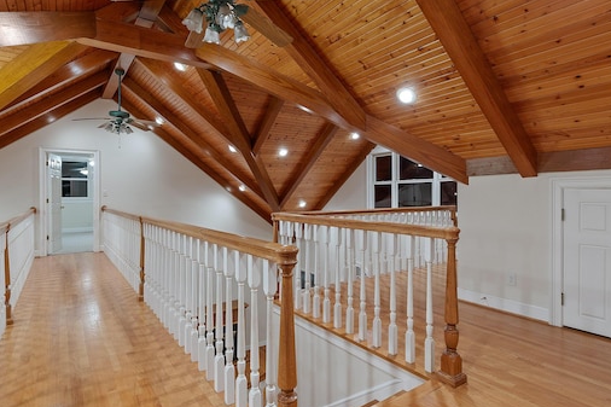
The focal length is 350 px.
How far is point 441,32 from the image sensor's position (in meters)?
2.54

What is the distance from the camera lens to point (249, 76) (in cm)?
419

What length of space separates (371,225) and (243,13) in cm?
169

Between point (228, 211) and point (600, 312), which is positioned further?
point (228, 211)

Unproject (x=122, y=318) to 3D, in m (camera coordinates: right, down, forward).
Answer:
(-1.75, 1.09, 3.40)

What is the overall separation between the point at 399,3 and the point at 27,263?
19.2 ft

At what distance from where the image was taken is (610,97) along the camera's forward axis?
2615 millimetres

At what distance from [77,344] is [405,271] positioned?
4279mm

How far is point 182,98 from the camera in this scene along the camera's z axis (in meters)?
5.74

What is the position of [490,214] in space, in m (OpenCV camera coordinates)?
(2.08, 0.12, 3.95)

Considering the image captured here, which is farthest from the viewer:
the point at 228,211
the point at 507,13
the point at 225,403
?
the point at 228,211

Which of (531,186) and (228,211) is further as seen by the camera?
(228,211)

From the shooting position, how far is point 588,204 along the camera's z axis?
3183 millimetres

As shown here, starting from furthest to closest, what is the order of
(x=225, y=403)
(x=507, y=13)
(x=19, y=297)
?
(x=19, y=297)
(x=507, y=13)
(x=225, y=403)

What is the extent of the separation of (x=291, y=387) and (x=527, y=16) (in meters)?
2.73

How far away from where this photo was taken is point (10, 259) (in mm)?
3519

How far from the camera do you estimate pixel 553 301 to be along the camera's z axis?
3387mm

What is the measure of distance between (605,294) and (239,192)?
753 centimetres

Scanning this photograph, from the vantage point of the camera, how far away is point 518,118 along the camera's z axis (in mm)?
3193

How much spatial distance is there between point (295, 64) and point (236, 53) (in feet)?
2.35

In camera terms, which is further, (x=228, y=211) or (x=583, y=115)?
(x=228, y=211)

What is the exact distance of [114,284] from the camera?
4.70 metres

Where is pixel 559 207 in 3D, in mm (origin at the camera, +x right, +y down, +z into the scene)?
(2433, 31, 3366)
